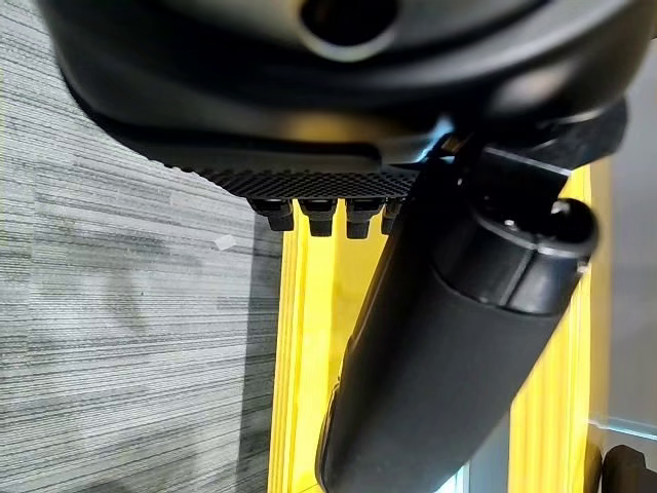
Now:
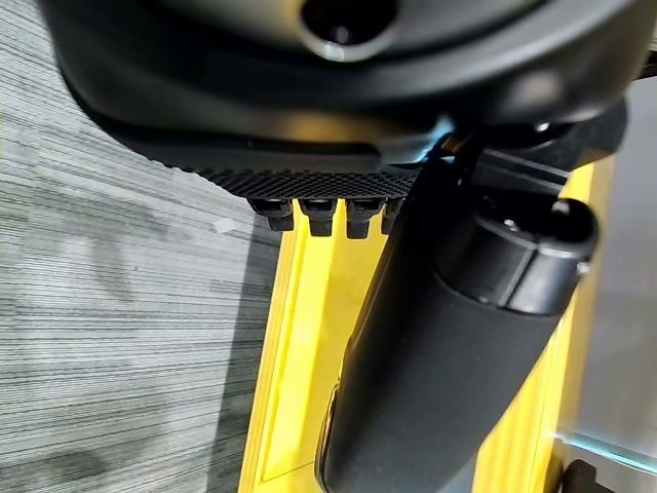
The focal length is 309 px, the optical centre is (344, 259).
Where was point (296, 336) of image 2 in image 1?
[307, 344]
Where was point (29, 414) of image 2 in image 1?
[50, 449]
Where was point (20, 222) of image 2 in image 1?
[23, 259]
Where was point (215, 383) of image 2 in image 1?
[232, 401]
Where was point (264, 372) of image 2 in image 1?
[279, 386]
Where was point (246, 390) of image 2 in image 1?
[264, 406]
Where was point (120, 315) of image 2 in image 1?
[131, 342]
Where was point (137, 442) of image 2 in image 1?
[160, 467]
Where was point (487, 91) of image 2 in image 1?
on the gripper
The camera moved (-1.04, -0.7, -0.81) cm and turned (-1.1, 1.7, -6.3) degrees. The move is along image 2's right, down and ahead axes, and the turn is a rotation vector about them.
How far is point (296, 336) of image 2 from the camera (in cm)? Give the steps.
Match in image 1: (307, 344)
Lens distortion: small
Without the rotation = (307, 344) rotated by (1.1, -1.7, 6.3) degrees = (289, 333)
Disparity in x = 289 - 296 = -7 px, too small to triangulate
Depth: about 54.2 cm
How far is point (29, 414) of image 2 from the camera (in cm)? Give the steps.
Match in image 1: (50, 449)
Lens distortion: too large to triangulate
Depth: about 44.9 cm
